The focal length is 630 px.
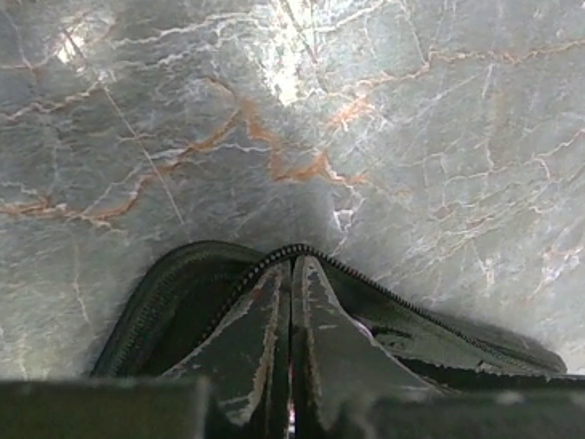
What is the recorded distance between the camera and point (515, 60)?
0.578ft

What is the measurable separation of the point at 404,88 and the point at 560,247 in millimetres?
120

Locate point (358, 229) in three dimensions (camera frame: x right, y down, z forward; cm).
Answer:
(1.8, 0.3, 17.0)

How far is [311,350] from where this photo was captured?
9.1 centimetres

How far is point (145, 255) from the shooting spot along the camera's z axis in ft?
0.443

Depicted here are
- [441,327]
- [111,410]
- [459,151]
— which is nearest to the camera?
[111,410]

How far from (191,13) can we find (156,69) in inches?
0.49

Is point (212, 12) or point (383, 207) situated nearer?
point (212, 12)

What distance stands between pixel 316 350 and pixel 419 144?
92 mm

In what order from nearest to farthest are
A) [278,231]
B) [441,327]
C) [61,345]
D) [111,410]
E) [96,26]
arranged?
[111,410], [96,26], [61,345], [278,231], [441,327]

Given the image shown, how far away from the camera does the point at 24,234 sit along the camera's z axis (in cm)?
11.8

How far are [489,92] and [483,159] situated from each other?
22mm

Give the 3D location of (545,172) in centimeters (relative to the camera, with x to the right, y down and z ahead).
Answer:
(8.6, -1.6, 21.1)

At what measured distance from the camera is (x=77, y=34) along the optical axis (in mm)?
107

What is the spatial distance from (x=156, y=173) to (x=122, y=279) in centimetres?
2.5

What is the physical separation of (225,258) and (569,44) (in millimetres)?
126

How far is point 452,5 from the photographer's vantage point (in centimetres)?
15.3

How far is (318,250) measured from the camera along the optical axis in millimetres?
164

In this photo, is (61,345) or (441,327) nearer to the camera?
(61,345)

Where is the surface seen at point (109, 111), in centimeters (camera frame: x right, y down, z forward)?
(-3.4, -2.0, 11.6)

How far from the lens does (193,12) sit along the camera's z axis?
11.7 cm

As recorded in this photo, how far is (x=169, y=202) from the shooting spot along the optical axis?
5.22 inches

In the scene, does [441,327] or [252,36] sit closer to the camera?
[252,36]
